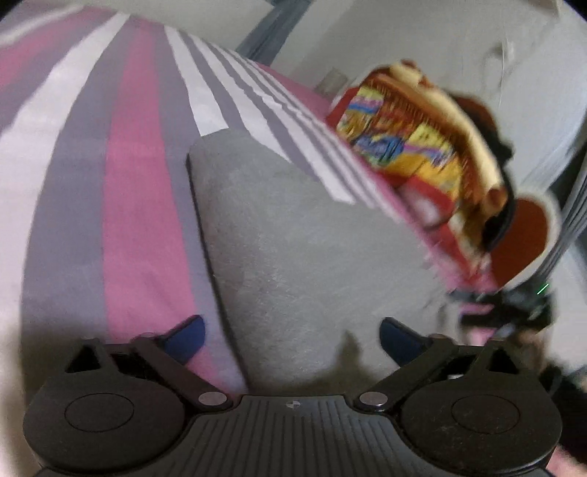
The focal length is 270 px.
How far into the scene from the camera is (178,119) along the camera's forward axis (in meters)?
0.253

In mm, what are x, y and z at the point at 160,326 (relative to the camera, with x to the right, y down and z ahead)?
(-64, 34, 113)

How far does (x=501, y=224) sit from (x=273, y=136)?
0.672m

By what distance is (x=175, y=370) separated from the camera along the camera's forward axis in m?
0.070

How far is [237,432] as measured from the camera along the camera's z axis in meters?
0.049

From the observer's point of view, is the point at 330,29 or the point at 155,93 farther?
the point at 330,29

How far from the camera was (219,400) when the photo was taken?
60 mm

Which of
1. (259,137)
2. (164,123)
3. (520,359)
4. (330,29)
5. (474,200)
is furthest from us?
(330,29)

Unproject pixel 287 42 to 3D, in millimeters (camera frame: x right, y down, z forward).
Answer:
(-73, -1561, 1558)

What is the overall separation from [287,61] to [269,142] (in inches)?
73.81

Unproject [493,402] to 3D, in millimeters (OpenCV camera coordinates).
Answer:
(49, 37, 47)

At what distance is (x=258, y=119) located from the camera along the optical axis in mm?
413

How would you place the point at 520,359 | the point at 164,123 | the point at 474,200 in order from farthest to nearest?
the point at 474,200, the point at 164,123, the point at 520,359

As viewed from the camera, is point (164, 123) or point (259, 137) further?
point (259, 137)

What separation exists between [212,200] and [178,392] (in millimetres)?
131

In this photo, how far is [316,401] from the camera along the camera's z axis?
61mm

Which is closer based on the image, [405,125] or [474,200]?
[474,200]

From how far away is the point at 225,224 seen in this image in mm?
160

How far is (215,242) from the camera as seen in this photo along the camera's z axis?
158 millimetres

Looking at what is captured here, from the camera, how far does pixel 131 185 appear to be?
0.504 ft

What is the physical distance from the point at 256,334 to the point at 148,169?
5.69 inches

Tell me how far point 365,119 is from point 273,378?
90.4 cm

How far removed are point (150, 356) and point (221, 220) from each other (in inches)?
4.02
